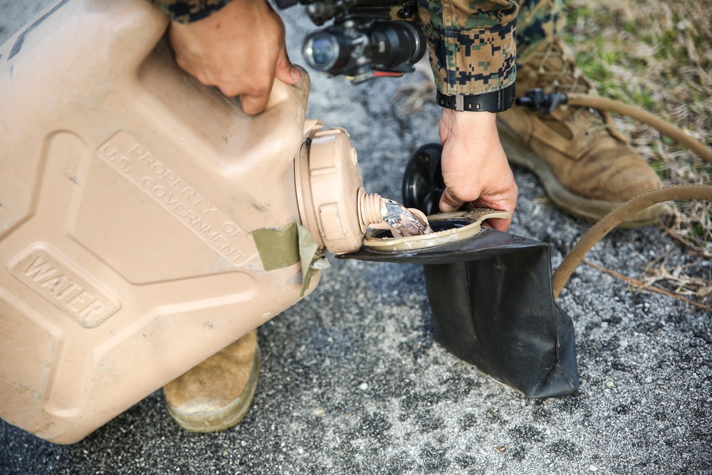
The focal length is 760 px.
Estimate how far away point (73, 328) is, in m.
0.562
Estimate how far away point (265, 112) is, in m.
0.530
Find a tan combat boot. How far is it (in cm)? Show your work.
Location: (573, 144)
Opposite edges: (517, 68), (634, 226)
Size in the image = √((634 - 517)² + (226 - 68)²) = 197 px
Real size ≈ 20.4 cm
Depth = focal length × real size / size in the image = 760 × 20.4 / 197 = 78.7 cm
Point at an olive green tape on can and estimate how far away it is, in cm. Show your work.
Location: (288, 250)
Opposite edges: (253, 231), (322, 267)
Size in the image = √((322 - 253)² + (267 - 231)²) = 78 px
Real size ≈ 5.6 cm
Depth = focal length × real size / size in the image = 760 × 5.6 / 78 = 54.6 cm
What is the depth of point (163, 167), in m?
0.516
